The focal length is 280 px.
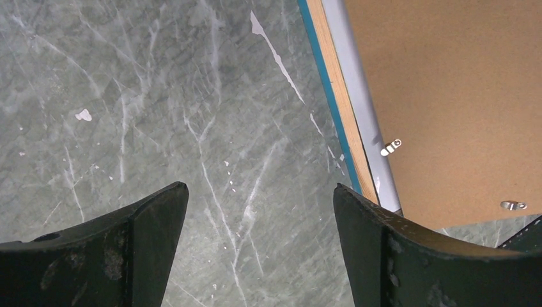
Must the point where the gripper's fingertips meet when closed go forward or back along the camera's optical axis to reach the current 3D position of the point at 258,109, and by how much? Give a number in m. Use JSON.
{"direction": "forward", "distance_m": 0.129}

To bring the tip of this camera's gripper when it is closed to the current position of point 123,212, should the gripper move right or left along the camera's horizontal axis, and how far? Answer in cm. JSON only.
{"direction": "left", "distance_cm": 4.7}

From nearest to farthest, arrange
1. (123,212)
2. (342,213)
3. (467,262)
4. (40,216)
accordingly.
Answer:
(467,262), (123,212), (342,213), (40,216)

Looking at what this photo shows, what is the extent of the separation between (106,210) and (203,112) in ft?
0.45

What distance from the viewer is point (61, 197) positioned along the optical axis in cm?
25.8

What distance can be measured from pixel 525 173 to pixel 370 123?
15.6 cm

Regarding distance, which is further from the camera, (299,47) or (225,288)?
(225,288)

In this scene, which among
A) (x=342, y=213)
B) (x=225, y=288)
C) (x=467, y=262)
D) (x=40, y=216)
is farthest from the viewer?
(x=225, y=288)

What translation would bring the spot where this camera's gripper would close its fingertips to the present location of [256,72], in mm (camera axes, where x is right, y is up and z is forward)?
(-7, 98, 121)

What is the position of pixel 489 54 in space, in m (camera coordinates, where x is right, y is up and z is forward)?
(0.197, 0.091, 0.245)

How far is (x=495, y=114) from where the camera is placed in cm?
25.9

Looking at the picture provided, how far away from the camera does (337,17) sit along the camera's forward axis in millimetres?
268

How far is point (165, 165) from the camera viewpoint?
10.70 inches

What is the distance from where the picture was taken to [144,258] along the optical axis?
3.91 inches

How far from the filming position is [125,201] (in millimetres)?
271

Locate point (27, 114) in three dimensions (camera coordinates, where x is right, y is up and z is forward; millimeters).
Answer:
(-212, 35, 238)

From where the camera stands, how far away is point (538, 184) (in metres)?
0.27

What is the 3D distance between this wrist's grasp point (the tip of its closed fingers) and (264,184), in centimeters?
14.9

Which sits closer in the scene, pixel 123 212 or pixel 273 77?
pixel 123 212

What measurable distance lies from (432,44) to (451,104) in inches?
2.38

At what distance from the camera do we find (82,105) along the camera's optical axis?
0.24 meters

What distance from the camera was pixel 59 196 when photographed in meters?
0.26

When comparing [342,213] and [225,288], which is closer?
[342,213]

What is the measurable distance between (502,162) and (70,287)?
347 millimetres

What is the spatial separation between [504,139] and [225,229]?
293 mm

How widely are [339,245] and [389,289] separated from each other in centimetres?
27.0

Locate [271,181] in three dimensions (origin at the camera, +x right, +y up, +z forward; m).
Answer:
(0.001, -0.029, 0.299)
